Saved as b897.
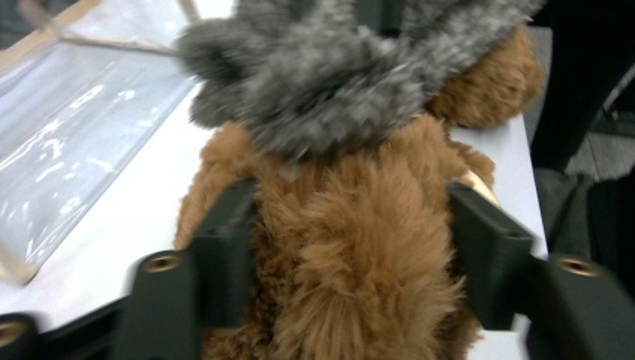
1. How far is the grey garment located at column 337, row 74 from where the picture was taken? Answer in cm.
It's roughly 8.4 cm from the lens.
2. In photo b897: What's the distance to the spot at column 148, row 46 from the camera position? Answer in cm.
Maybe 34.3 cm.
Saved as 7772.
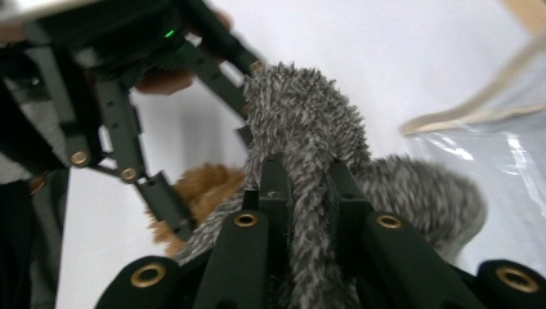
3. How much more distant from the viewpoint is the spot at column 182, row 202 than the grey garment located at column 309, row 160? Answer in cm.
That's about 5.6 cm.
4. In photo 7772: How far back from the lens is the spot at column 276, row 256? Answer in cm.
Depth: 7.5 cm.
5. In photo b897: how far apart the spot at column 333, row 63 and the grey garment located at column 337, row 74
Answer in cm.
Looks like 0.3 cm.
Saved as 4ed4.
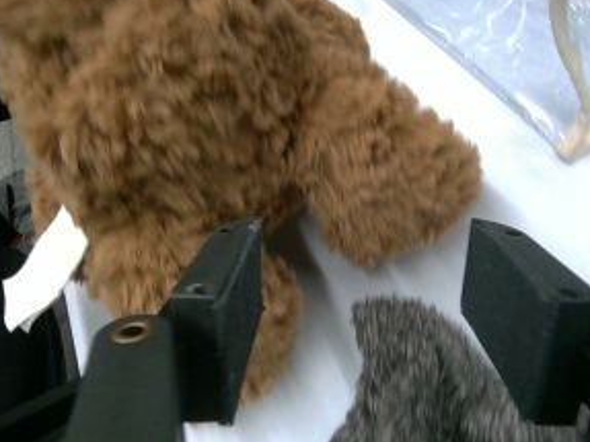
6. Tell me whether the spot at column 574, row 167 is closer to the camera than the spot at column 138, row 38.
No.
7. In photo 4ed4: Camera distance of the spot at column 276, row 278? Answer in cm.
Maybe 20.2 cm.
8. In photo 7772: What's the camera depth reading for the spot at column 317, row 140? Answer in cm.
That's 9.5 cm.
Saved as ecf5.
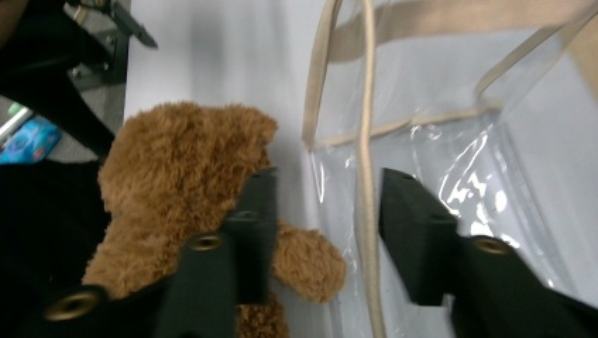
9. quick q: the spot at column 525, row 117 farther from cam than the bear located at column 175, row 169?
Yes.
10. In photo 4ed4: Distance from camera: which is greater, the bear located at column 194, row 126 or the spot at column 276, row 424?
I think the spot at column 276, row 424.
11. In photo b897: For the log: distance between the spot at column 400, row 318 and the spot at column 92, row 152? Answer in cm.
Estimated: 28.2 cm.
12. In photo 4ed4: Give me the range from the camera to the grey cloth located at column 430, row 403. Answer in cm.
I'd say 16.7 cm.
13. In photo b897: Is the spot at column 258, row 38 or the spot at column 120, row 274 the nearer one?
The spot at column 258, row 38 is nearer the lens.
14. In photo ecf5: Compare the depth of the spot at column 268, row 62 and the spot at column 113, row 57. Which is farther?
The spot at column 113, row 57 is further.
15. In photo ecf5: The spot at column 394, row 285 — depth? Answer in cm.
Around 27.1 cm.
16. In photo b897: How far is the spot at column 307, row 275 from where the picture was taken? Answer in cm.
It's about 8.0 cm away.
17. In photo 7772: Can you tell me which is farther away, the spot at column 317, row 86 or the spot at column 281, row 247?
The spot at column 317, row 86 is more distant.
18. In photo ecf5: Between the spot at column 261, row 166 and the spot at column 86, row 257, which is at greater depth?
That would be the spot at column 86, row 257.
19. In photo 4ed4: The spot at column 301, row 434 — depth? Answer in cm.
The camera is 19.9 cm from the spot at column 301, row 434.
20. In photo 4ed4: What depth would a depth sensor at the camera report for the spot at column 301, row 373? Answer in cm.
Roughly 21.4 cm from the viewpoint.
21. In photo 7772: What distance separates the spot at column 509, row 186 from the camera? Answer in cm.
Estimated at 24.2 cm.
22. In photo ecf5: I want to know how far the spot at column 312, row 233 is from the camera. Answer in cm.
22.2 cm.
